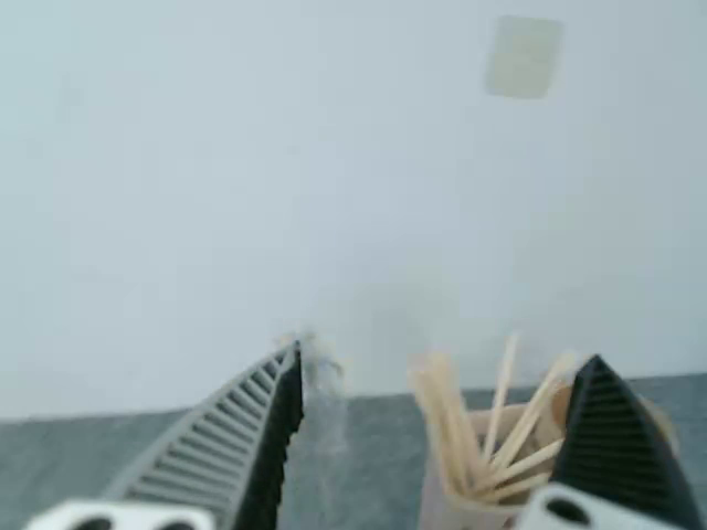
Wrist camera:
- Please estimate how far point (166, 130) lies from point (499, 223).
A. 0.472 m
B. 0.300 m
- B
- Where along the depth axis is point (357, 228), counting from the camera?
A. 0.740 m
B. 0.457 m
- B
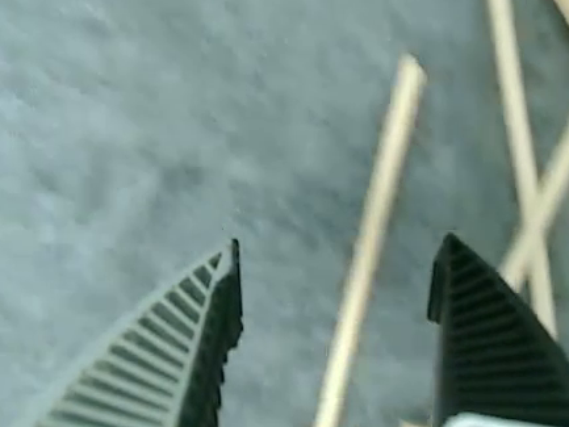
- Please estimate how far point (389, 284) lies from point (139, 337).
A. 0.060 m
B. 0.035 m
C. 0.105 m
- C
- Where along the depth axis is point (93, 201), counting from the camera?
A. 0.111 m
B. 0.179 m
C. 0.069 m
- B
